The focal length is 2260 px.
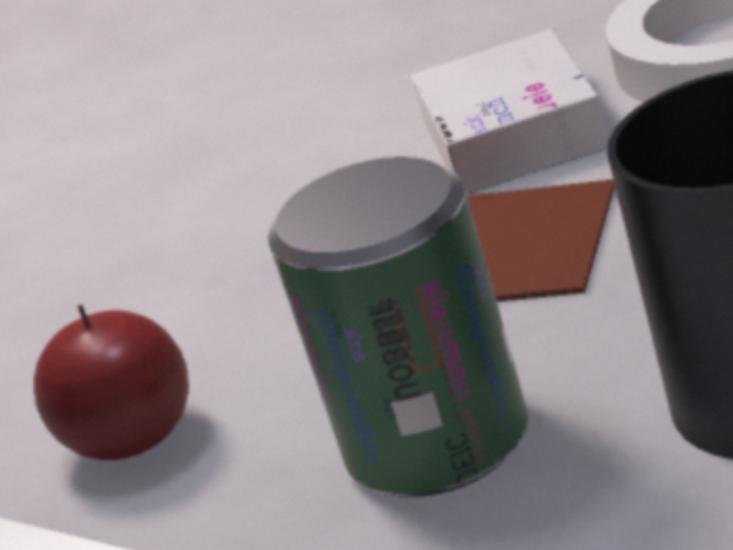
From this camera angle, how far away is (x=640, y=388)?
871 mm

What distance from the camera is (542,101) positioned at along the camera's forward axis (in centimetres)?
104.0

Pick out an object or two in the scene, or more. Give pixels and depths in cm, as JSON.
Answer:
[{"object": "box", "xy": [511, 111], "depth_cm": 103.9}, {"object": "can", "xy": [400, 326], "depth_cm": 80.7}]

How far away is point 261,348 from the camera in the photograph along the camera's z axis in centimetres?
97.5

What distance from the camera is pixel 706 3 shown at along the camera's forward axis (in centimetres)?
112.4

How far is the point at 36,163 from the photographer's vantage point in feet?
3.938

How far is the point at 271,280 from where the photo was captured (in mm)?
1024

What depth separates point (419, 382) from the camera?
32.23 inches
